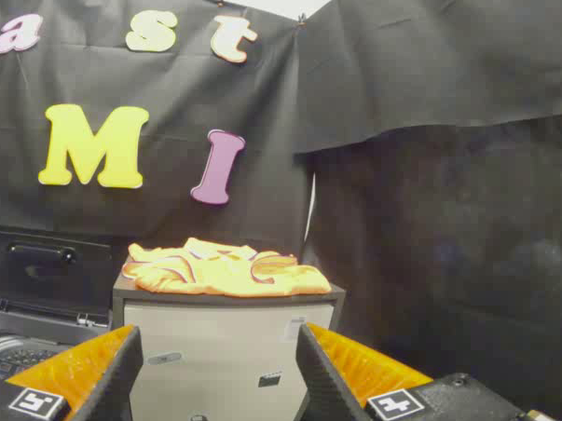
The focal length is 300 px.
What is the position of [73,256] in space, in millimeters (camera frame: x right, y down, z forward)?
(-466, 123, 556)

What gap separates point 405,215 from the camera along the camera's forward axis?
2.398 feet

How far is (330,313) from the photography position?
490 mm

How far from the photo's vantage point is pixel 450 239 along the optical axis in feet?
1.985

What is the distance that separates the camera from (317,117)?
98.9 cm

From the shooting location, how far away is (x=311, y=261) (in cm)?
109.4

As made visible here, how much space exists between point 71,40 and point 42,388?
1196 mm

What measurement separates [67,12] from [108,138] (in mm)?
673

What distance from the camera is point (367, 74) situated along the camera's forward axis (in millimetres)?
747

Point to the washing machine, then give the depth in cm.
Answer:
(17, 344), 44.8 cm

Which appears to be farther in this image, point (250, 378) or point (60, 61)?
point (60, 61)

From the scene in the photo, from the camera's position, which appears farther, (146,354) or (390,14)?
(390,14)

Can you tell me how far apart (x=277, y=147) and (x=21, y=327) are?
3.451ft

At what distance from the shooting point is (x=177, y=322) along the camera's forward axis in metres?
0.397

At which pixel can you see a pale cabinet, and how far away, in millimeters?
(222, 390), 446 millimeters

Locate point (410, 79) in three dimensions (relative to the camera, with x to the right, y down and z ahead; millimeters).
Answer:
(332, -358, 616)

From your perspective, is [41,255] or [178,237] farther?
[178,237]

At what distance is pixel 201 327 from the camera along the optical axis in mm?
411

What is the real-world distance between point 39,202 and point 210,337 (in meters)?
0.778
